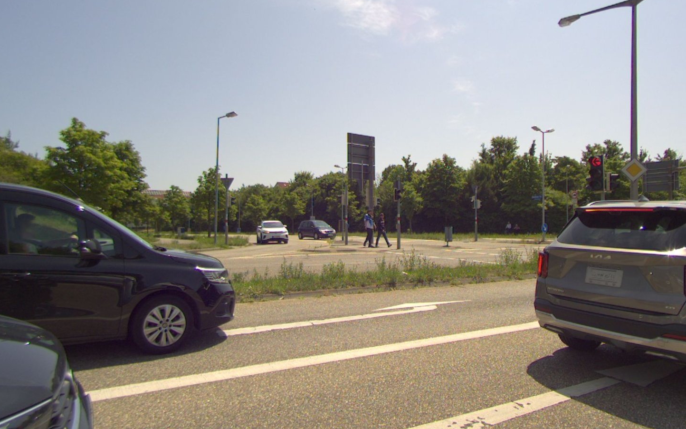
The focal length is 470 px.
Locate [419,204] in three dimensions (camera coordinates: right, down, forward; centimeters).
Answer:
(1020, -133, 6228)

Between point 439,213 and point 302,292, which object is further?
point 439,213

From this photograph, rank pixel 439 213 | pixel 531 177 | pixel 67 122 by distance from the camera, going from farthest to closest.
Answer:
pixel 439 213
pixel 531 177
pixel 67 122

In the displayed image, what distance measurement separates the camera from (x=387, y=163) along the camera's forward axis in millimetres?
79635

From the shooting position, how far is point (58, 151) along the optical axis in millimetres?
27297

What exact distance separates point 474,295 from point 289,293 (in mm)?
3452

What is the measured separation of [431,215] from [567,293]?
60455 mm

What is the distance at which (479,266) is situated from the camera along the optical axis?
1204cm

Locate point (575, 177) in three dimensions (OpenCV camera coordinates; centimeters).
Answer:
(3374, -515, 6751)

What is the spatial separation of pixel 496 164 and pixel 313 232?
109ft

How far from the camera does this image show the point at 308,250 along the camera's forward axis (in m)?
19.0

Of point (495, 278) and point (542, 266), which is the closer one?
point (542, 266)

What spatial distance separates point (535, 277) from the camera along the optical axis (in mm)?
4900

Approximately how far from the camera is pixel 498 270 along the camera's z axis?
11763 millimetres

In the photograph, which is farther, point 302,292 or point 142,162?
point 142,162

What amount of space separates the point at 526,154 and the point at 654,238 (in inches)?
2265

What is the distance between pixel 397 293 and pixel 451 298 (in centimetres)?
107

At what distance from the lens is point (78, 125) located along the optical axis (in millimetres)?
28507

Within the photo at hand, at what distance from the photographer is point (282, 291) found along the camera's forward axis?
860 cm

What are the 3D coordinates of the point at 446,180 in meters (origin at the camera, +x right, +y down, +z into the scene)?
(13.58, -4.25, 61.07)

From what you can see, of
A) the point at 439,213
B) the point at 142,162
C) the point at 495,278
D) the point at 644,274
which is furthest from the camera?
the point at 439,213

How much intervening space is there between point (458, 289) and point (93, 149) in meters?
25.9

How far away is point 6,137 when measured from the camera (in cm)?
3916
